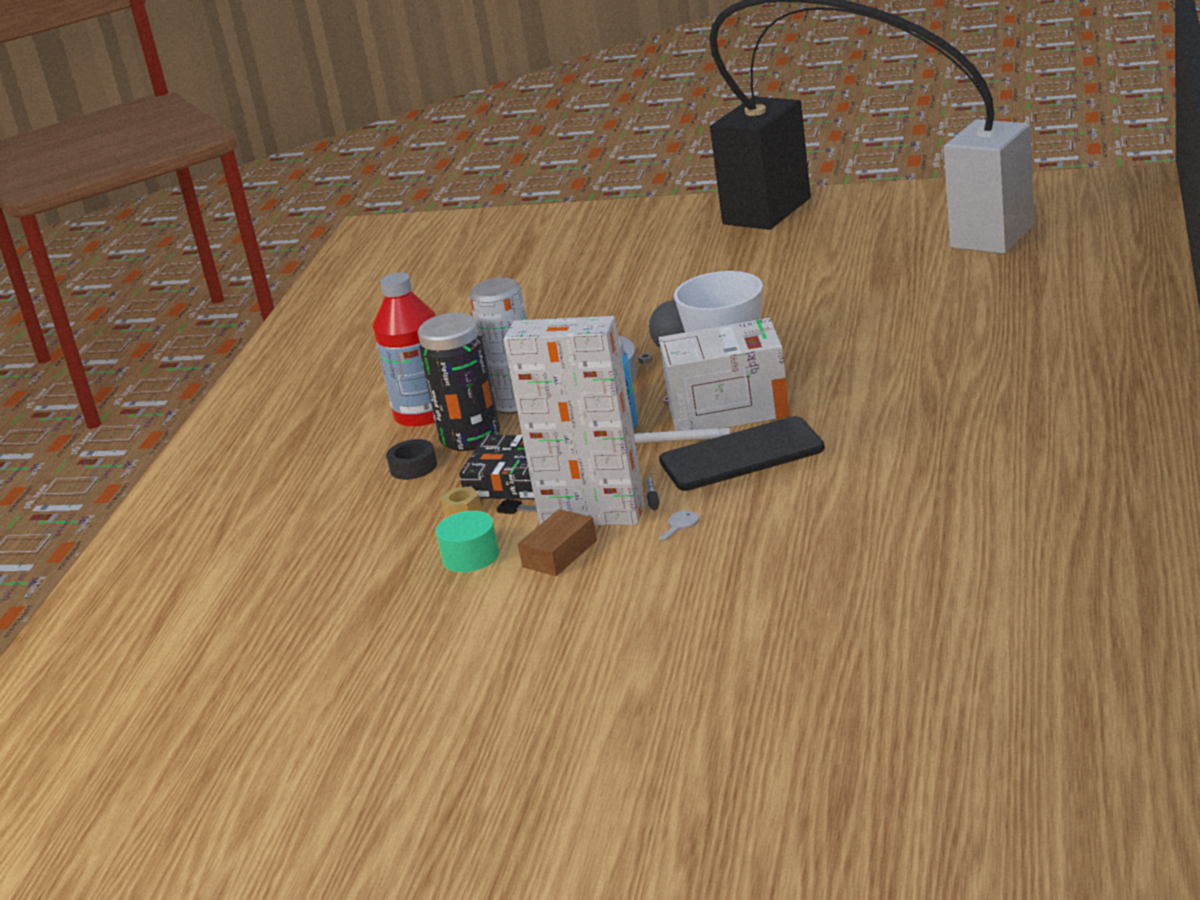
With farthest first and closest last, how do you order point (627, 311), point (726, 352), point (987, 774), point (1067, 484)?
point (627, 311) > point (726, 352) > point (1067, 484) > point (987, 774)

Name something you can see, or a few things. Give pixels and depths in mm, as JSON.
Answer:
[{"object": "jar", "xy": [458, 380], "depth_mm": 1849}, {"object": "box", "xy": [725, 376], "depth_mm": 1827}]

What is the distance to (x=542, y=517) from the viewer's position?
173.8 centimetres

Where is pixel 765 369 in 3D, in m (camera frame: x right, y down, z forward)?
(0.160, -0.078, 1.828)

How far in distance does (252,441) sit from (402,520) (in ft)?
0.894

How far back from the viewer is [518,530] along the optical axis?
174.4 cm

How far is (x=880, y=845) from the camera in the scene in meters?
1.302

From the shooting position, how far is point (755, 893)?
1279 mm

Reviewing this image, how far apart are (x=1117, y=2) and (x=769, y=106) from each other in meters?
2.902

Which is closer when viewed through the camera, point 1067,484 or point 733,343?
point 1067,484

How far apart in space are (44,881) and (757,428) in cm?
78.5

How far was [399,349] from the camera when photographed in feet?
6.280

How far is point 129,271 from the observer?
166.66 inches

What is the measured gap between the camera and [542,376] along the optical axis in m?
1.662

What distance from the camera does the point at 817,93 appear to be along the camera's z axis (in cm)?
457.7

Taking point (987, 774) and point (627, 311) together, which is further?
point (627, 311)

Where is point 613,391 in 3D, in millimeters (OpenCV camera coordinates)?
(12, -51, 1654)

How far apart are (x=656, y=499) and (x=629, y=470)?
5.6 centimetres
